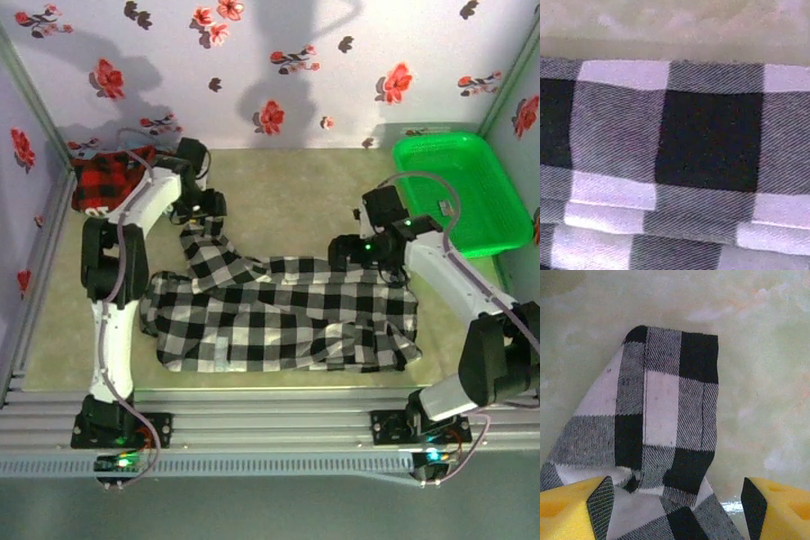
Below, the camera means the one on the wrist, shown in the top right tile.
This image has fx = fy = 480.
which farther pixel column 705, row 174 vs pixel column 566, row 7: Pixel column 566, row 7
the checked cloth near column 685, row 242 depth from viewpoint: 204 mm
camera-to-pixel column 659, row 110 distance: 194 mm
